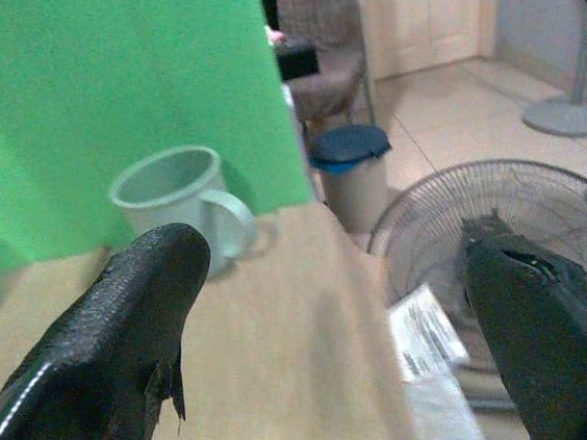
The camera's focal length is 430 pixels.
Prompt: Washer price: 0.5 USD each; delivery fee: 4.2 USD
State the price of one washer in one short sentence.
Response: One washer costs 0.5 USD.

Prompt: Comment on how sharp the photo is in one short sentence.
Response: The photo is rather blurry, especially on the table and in the background.

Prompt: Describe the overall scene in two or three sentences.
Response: Two black gripper fingers reach in from the bottom corners over a light wood-toned table with a pale mug standing against a green panel. To the right of the table is a round wire-caged object that looks like a fan, with a lidded bin behind it. A chair, a tiled floor and a door are visible in the background.

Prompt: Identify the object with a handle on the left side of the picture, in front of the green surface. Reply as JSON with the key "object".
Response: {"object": "mug"}

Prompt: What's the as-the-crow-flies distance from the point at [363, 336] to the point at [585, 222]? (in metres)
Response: 0.613 meters

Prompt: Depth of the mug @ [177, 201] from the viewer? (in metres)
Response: 0.289 meters

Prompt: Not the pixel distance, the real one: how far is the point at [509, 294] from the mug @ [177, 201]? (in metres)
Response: 0.241 meters

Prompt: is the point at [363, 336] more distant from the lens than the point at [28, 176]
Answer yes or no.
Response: no

